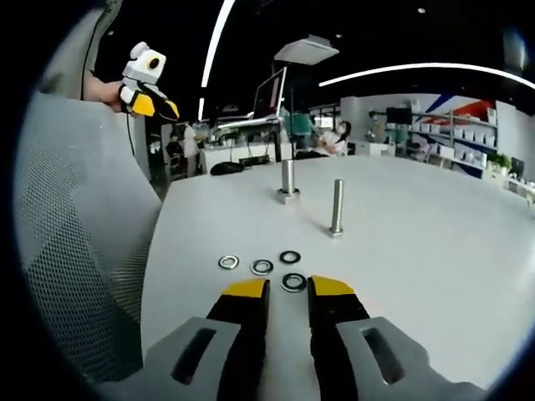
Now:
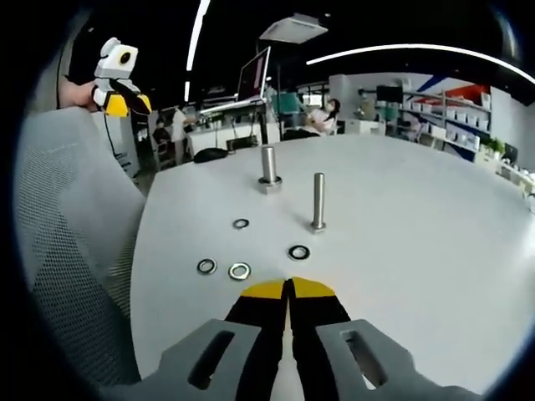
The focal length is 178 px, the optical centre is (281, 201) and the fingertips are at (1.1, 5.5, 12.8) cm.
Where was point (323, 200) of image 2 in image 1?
[341, 205]
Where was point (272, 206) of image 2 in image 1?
[290, 215]
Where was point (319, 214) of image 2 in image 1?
[338, 218]
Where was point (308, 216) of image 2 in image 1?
[325, 223]
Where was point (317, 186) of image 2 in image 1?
[336, 192]
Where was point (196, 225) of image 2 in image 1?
[216, 228]
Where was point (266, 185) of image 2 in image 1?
[284, 195]
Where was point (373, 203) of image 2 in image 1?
[385, 213]
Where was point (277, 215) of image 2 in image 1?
[295, 222]
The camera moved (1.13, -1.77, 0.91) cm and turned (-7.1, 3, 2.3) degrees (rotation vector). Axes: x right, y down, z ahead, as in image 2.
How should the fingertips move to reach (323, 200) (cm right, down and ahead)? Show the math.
Same point in image 1: (341, 205)
Lens distortion: small
Corrected for the turn = (341, 205) rotated by (7.1, -3, -2.3) degrees = (331, 181)
Disparity in y = 181 − 200 = -19 px
Pixels from centre = 181 − 201 = -20 px
Depth = (focal length × move down − pixels from centre × move ahead) ÷ disparity = (178 × (-1.77) − (-20) × 0.91) ÷ (-19) = (-315.06 − (-18.2)) ÷ (-19) = -296.86 ÷ (-19) = 15.6 cm
Right of the camera = (x − centre x) × depth ÷ focal length = (323 − 281) × 15.6 ÷ 178 = 3.7 cm
Down from the camera = (y − centre y) × depth ÷ focal length = (200 − 201) × 15.6 ÷ 178 = -0.1 cm
From the fingertips = (right, down, depth) − fingertips = (3.7, -0.1, 15.6) − (1.1, 5.5, 12.8) = (2.6, -5.6, 2.8) cm
Between the fingers? no
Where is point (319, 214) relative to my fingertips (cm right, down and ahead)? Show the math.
Same point in image 1: (338, 218)
Lens distortion: small
Corrected for the turn = (338, 218) rotated by (7.1, -3, -2.3) degrees = (328, 194)
Disparity in y = 194 − 214 = -20 px
Pixels from centre = 194 − 201 = -7 px
Depth = (focal length × move down − pixels from centre × move ahead) ÷ disparity = (178 × (-1.77) − (-7) × 0.91) ÷ (-20) = (-315.06 − (-6.37)) ÷ (-20) = -308.69 ÷ (-20) = 15.4 cm
Right of the camera = (x − centre x) × depth ÷ focal length = (319 − 281) × 15.4 ÷ 178 = 3.3 cm
Down from the camera = (y − centre y) × depth ÷ focal length = (214 − 201) × 15.4 ÷ 178 = 1.1 cm
From the fingertips = (right, down, depth) − fingertips = (3.3, 1.1, 15.4) − (1.1, 5.5, 12.8) = (2.2, -4.4, 2.6) cm
Between the fingers? no
